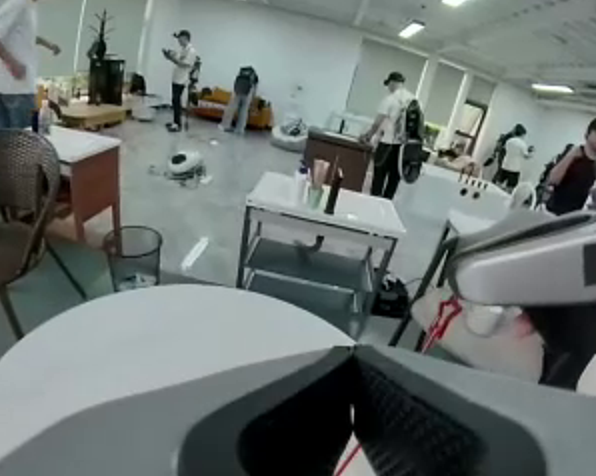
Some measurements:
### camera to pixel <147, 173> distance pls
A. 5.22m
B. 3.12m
B

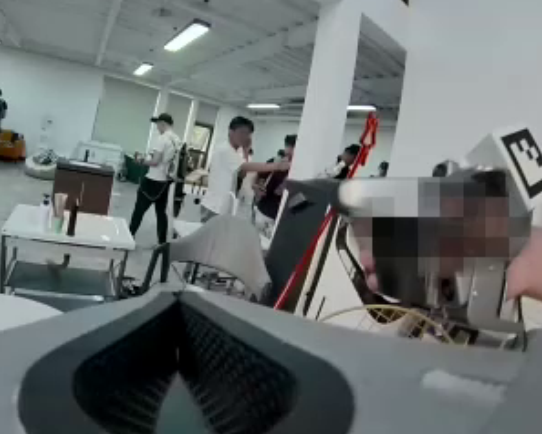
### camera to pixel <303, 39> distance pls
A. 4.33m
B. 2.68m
B

